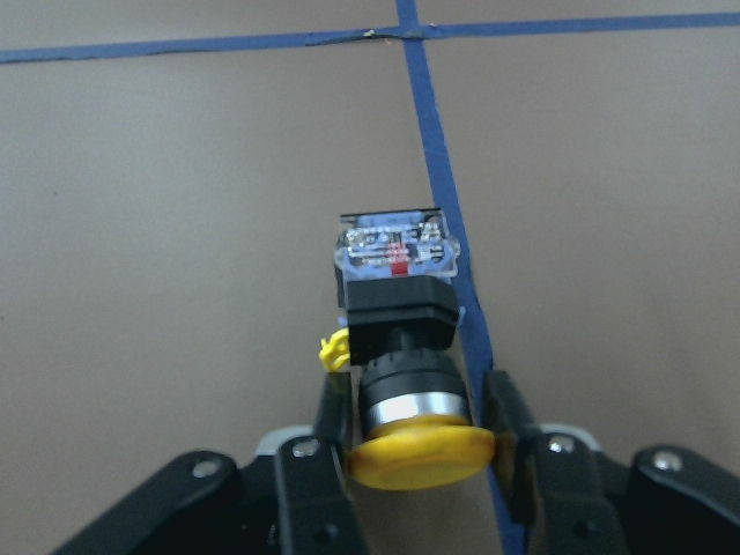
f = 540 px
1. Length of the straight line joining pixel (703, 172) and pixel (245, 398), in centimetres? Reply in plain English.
The segment joining pixel (703, 172) and pixel (245, 398) has a length of 20.0 cm.
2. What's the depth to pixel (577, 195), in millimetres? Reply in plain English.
Pixel (577, 195) is at a depth of 214 mm.
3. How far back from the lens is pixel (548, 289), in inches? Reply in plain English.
From the lens, pixel (548, 289) is about 7.6 in away.
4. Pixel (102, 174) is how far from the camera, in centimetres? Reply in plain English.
Looking through the camera, pixel (102, 174) is about 21.3 cm away.
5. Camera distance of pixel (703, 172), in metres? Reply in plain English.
From the lens, pixel (703, 172) is about 0.222 m away.
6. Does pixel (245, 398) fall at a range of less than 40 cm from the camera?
Yes.
